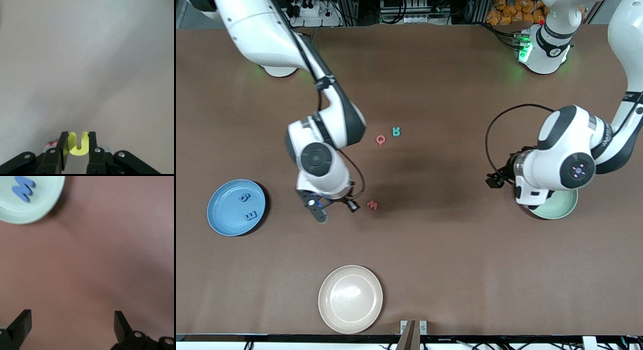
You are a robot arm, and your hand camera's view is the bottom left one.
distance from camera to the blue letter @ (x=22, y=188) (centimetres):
24.5
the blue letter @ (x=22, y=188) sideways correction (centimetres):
9.3 to the left
